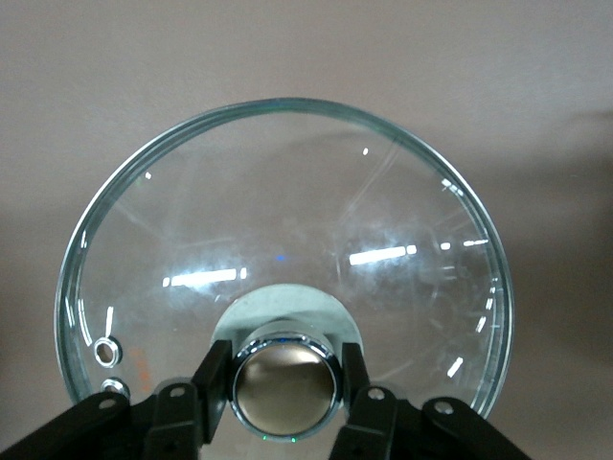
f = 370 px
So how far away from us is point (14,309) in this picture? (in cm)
35.9 centimeters
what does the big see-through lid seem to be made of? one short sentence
It seems to be made of clear glass.
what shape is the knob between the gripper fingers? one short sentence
The knob is round.
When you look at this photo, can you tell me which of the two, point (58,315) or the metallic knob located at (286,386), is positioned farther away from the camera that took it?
point (58,315)
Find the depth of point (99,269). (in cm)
19.6 centimeters
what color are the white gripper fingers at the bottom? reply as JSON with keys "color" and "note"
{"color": "black", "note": "the gripper fingers are black, not white"}
